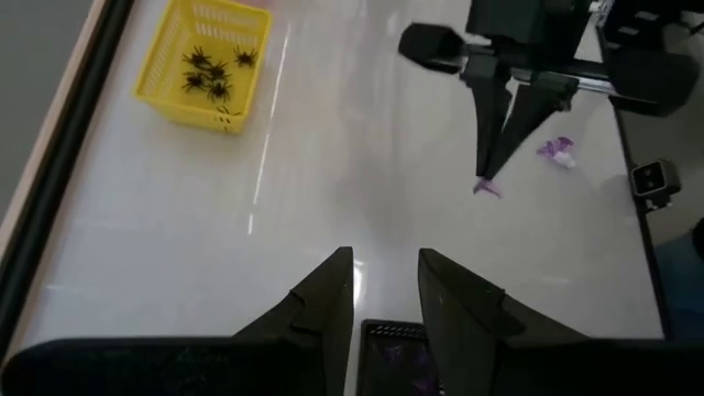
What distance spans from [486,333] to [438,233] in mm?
382

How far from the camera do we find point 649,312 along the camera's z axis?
1.527 ft

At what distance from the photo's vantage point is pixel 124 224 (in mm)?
365

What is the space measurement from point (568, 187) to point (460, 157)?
0.17 m

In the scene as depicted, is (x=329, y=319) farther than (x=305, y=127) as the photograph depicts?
No

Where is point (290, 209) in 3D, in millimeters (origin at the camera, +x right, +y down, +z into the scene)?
(-73, 9, 407)

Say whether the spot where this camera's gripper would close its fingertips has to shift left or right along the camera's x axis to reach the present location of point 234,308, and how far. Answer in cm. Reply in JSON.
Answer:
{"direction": "left", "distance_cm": 13.3}

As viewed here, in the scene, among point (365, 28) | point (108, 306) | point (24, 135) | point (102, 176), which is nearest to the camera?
point (108, 306)

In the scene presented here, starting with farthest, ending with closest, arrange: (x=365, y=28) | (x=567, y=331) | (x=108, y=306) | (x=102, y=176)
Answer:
(x=365, y=28) > (x=102, y=176) > (x=108, y=306) > (x=567, y=331)

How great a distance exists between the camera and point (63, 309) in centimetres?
33.0

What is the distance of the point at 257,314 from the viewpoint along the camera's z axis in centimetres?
36.5

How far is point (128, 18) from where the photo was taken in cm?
44.1

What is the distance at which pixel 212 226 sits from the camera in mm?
383

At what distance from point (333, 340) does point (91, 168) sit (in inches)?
16.48

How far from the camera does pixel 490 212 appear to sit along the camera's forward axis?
1.513 feet

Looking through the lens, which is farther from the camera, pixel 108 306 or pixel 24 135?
pixel 24 135

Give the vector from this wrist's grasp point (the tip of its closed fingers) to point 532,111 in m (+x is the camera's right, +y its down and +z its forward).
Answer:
(0.112, -0.081, 0.133)

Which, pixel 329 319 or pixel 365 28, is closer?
pixel 329 319

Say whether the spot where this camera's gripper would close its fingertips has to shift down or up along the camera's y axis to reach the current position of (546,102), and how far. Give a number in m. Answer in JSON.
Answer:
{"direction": "up", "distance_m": 0.085}

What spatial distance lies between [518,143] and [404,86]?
0.27 metres

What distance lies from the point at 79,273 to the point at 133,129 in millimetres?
162

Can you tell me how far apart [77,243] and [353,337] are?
0.965 ft

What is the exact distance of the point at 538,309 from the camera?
433 millimetres

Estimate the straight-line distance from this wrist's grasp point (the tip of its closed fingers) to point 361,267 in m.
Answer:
0.30

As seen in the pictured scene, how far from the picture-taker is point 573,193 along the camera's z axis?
501mm

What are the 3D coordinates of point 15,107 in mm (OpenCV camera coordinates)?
(-1109, -309, 1153)

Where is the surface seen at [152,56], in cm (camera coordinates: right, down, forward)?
(-21.5, -15.4, 37.3)
